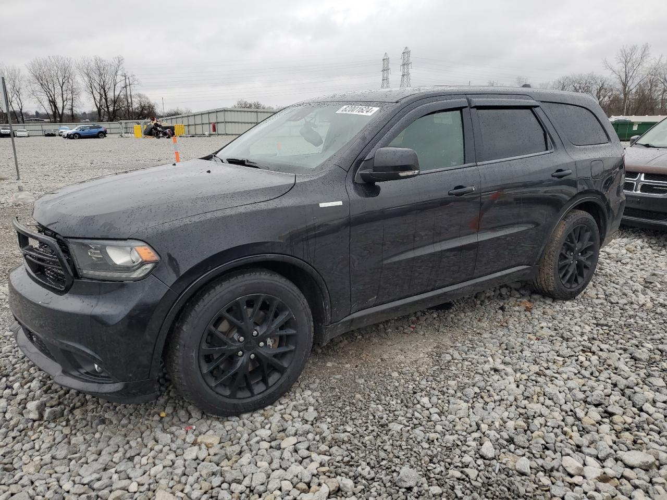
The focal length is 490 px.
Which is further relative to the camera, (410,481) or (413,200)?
(413,200)

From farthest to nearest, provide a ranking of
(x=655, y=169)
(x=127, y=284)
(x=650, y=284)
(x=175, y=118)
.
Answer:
1. (x=175, y=118)
2. (x=655, y=169)
3. (x=650, y=284)
4. (x=127, y=284)

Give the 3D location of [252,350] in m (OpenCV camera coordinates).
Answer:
(-0.44, 0.56, 2.72)

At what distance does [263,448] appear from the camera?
8.52ft

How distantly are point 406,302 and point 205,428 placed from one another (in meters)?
1.51

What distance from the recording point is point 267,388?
112 inches

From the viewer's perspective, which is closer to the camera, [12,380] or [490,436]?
[490,436]

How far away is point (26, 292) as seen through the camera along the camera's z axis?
8.57 ft

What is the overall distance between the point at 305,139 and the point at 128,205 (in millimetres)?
1402

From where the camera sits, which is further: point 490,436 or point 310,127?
point 310,127

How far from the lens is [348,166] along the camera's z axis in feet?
9.89

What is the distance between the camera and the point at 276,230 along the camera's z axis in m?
2.66

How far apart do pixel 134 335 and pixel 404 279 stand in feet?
5.60

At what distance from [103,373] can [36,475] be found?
1.87 ft

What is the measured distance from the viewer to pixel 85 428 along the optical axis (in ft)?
9.00

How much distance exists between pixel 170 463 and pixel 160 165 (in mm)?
2225

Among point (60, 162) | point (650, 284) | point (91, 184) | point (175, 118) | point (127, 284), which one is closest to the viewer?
point (127, 284)

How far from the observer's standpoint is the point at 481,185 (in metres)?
3.51

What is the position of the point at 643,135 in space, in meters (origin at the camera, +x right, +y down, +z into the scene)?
(5.02, -1.86, 7.98)

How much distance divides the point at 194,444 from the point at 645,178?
22.0 ft

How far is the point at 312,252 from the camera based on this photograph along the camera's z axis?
111 inches

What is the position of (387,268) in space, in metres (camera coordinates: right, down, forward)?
(0.35, 0.12, 3.16)

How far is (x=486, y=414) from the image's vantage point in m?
2.86
